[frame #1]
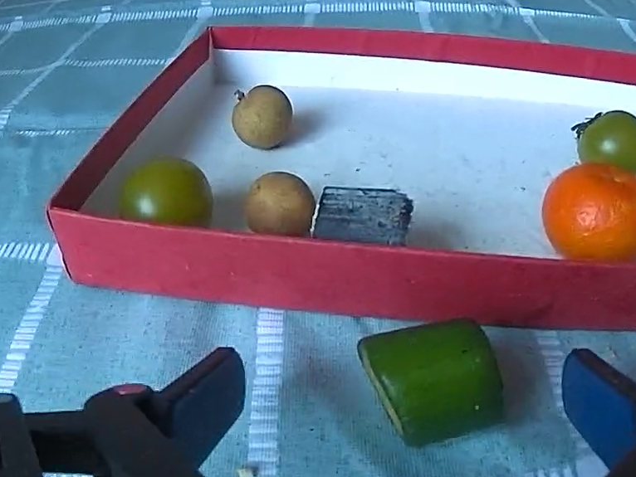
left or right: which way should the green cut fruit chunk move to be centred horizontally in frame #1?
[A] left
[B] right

A

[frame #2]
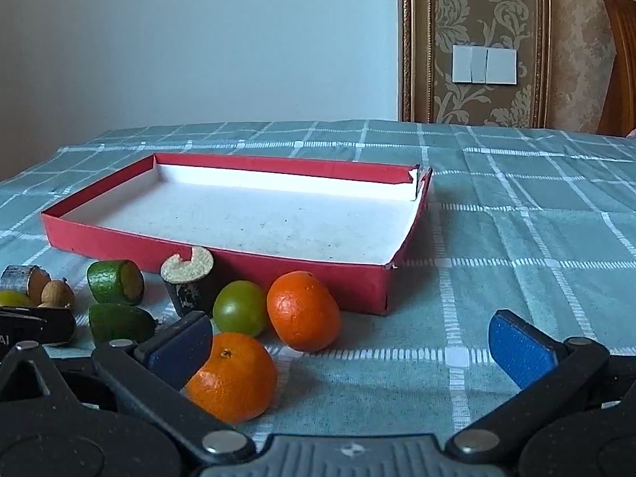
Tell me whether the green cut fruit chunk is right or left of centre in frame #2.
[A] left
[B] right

A

